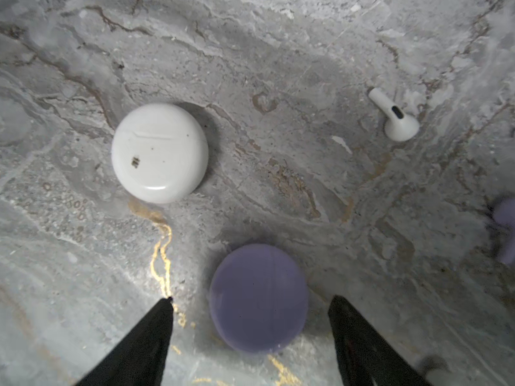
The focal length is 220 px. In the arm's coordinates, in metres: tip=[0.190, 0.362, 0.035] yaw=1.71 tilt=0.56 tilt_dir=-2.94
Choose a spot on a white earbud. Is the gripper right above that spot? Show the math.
White earbud: pixel (401, 127)
Spot straight below the gripper: (250, 302)
Error right in the picture ≈ 0.080 m
Error up in the picture ≈ 0.081 m
Picture right, in the arm's axes = (cos(yaw), sin(yaw)) = (cos(1.71), sin(1.71)) = (-0.139, 0.990)
Picture up, in the arm's axes = (-sin(yaw), cos(yaw)) = (-0.990, -0.139)
Move = error right × picture right + error up × picture up = 0.080 × (-0.139, 0.990) + 0.081 × (-0.990, -0.139) = (-0.091, 0.068) m
Goal = tip + move = (0.190, 0.362) + (-0.091, 0.068) = (0.099, 0.430) m
Distance to move = √((-0.091)² + 0.068²) = 0.114 m
Lined up (within 0.02 m)? 0.114 ≥ 0.02, so no
